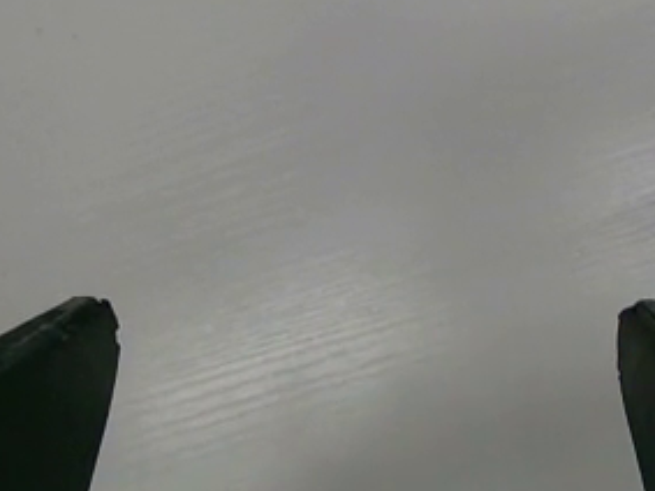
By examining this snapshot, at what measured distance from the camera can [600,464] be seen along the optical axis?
0.957ft

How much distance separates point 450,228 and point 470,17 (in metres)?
0.077

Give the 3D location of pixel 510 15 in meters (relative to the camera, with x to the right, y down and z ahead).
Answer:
(0.066, -0.082, 0.318)

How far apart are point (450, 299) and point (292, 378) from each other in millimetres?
58

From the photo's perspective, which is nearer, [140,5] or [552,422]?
[552,422]

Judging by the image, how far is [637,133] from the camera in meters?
0.308

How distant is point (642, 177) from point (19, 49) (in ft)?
0.733

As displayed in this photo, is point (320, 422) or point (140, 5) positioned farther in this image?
point (140, 5)

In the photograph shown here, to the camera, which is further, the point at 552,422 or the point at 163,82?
the point at 163,82

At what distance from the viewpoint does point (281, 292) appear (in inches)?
12.12

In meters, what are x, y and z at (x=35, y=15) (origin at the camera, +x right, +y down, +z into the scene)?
(-0.104, -0.082, 0.329)

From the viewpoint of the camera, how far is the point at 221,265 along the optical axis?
1.020 ft

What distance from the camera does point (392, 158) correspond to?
31.2 cm

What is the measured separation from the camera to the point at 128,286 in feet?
1.023

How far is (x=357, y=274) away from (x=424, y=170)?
0.043 metres

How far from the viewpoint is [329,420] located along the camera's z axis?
300mm

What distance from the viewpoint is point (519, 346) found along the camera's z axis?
0.983 ft

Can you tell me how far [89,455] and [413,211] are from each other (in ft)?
0.603

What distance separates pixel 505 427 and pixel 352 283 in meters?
0.069

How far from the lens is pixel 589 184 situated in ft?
1.005

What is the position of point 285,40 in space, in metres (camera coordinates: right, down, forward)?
(-0.014, -0.073, 0.322)
